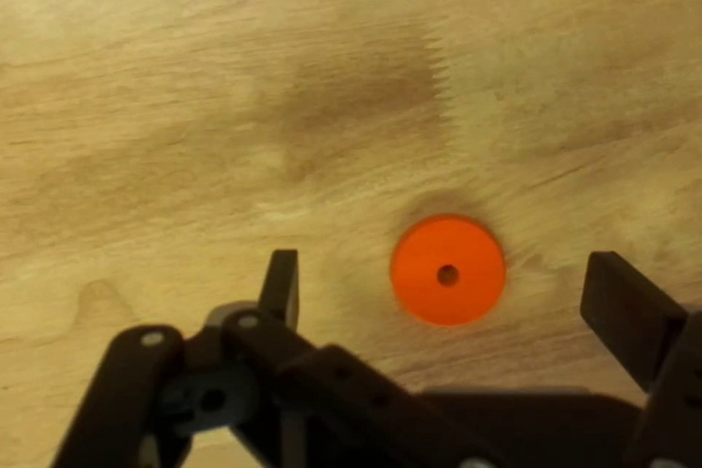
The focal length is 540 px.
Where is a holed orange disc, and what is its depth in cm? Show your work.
Position in the image: (447, 248)
Edges: (390, 270), (506, 270)
Size in pixels = 506 - 390 = 116 px
Physical size ≈ 3.7 cm
Depth = focal length · physical size / size in pixels = 540 · 3.7 / 116 = 17.2 cm
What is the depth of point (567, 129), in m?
0.173
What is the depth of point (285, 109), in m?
0.180
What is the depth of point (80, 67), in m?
0.185
